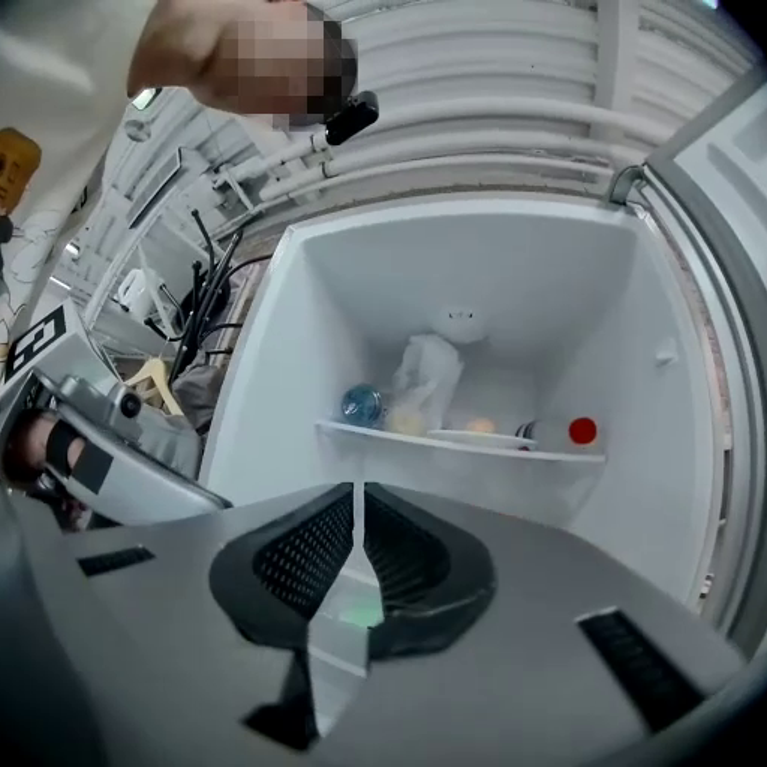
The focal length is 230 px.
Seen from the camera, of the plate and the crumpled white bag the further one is the crumpled white bag.
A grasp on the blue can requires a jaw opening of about 0.067 meters.
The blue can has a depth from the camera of 0.353 meters.
